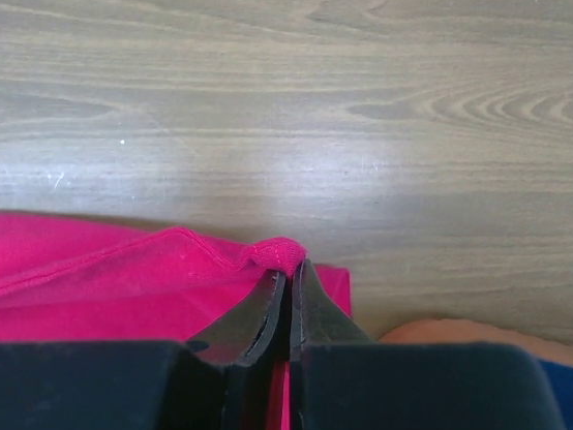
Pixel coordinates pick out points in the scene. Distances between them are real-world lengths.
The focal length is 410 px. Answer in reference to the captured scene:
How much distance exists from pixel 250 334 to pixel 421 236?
214 mm

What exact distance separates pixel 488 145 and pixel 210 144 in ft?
0.61

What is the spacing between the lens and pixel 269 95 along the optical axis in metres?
0.26

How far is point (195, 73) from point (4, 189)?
13.1 centimetres

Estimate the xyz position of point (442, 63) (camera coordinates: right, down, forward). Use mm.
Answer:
(105, -102, 269)

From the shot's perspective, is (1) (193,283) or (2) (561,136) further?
(2) (561,136)

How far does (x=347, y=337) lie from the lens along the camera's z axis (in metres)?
0.08

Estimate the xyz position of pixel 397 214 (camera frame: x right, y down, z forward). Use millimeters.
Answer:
(74, 0, 269)

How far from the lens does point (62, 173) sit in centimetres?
24.7

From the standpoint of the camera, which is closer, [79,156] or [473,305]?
[79,156]

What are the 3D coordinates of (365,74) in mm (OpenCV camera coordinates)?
(52, -91, 264)

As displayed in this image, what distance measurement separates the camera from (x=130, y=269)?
23.6 cm

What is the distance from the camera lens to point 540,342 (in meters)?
0.25

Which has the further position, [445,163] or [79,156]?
[445,163]

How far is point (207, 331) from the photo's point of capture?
84 mm

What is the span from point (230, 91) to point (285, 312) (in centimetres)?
18.8

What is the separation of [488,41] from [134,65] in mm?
233

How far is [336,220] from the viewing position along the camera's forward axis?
0.27 metres

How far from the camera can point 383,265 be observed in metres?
0.27

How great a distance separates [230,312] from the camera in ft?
0.31

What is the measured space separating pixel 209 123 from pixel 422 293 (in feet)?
0.58
